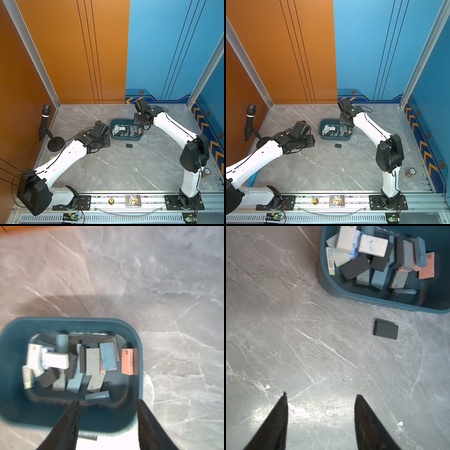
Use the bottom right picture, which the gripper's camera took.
Query: What vertical jog, in the gripper frame, puts the fingertips in line with the white eraser at <347, 235>? [cm] Use signs: + is up.
Result: 9.2
Query: Would you need to slide right to line up with the white eraser at <347, 235>? Reply YES or NO.
Result: YES
Query: Advance the TCP 40 cm along its approach direction: would it remain short of the white eraser at <347, 235>? Reply YES or NO.
Result: NO
